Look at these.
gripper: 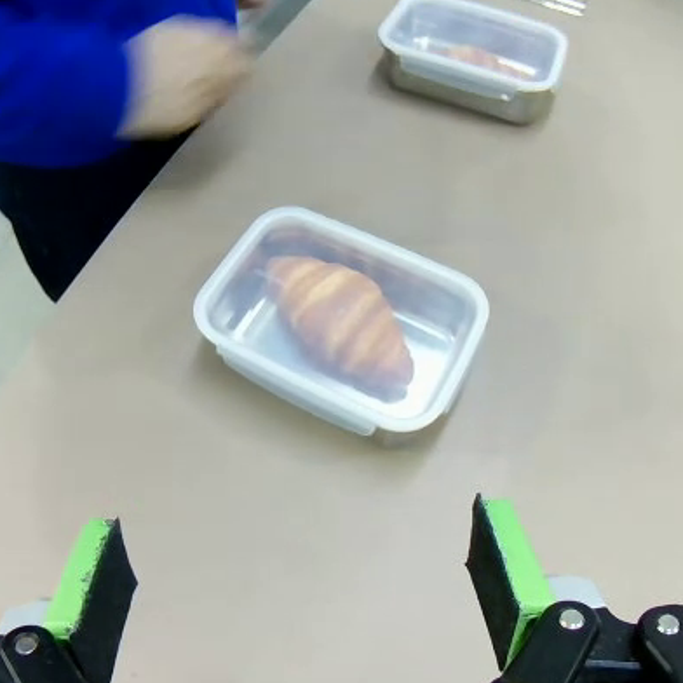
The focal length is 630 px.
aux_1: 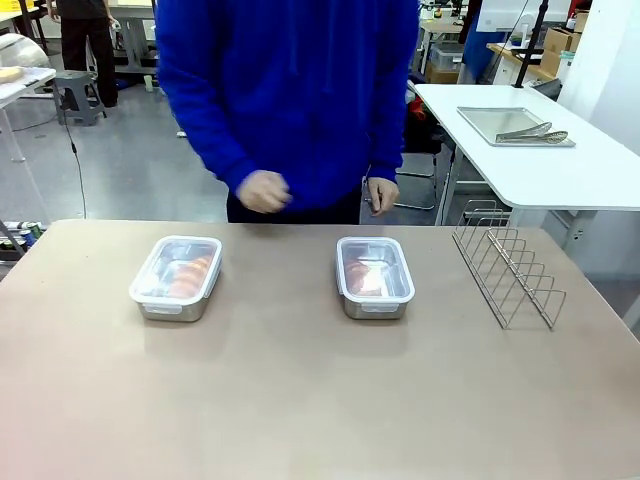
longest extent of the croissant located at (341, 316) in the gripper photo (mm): 129
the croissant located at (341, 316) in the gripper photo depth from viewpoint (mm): 458
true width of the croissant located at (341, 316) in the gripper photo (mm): 77
